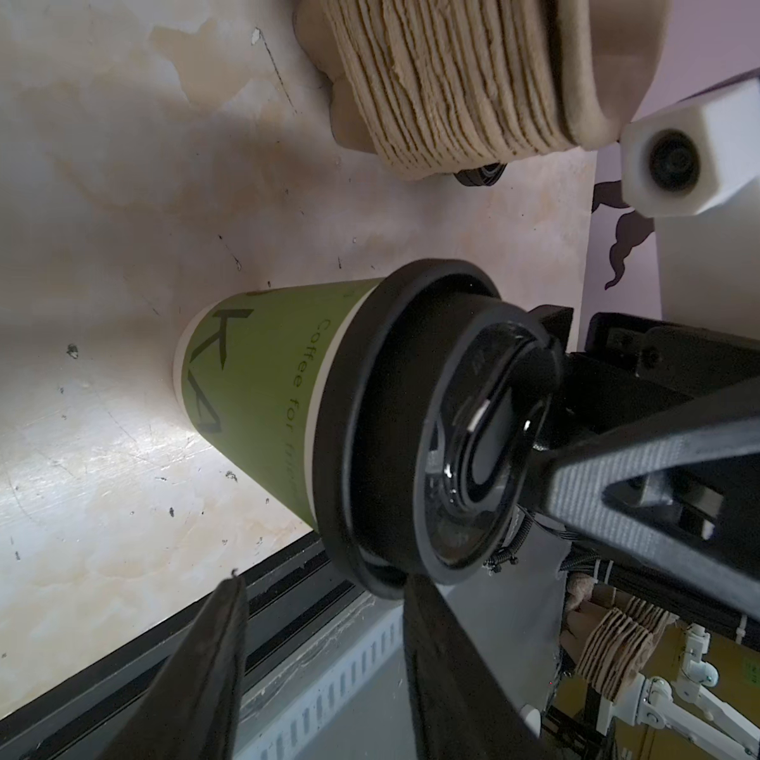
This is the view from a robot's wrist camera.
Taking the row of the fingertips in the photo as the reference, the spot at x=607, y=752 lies below it.
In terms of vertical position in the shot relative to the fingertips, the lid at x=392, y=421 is further up.
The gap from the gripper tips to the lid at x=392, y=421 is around 42 mm.
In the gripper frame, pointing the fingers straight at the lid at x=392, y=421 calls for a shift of 16 mm right and 37 mm up.
